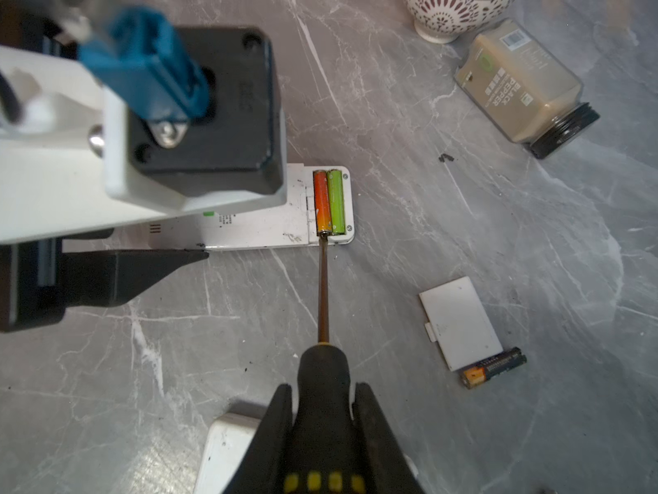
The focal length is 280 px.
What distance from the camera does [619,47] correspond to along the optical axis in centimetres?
28.1

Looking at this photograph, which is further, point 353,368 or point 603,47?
point 603,47

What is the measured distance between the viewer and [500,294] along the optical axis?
0.204 meters

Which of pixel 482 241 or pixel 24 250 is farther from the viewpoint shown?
pixel 482 241

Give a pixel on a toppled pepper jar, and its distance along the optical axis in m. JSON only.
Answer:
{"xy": [523, 80], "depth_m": 0.209}

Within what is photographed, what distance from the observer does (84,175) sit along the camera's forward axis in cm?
7.6

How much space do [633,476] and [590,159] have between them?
0.215 metres

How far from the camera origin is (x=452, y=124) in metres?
0.246

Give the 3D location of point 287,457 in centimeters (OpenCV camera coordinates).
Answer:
(-1.0, 4.8, 6.8)

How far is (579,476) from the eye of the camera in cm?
17.5

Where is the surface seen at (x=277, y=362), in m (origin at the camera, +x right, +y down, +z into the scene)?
(-0.034, 0.072, 0.185)

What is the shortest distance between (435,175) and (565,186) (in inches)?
4.27

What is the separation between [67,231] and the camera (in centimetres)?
7.8

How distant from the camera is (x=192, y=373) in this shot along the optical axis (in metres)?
0.181

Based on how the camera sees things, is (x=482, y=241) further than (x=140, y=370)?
Yes

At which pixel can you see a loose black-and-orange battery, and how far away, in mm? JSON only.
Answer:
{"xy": [495, 368], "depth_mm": 181}

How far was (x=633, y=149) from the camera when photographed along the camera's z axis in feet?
0.806

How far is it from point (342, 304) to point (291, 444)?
129 mm

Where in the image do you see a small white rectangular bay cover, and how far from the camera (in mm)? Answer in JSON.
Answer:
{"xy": [461, 322], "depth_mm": 193}

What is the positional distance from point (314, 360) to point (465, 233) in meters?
0.172
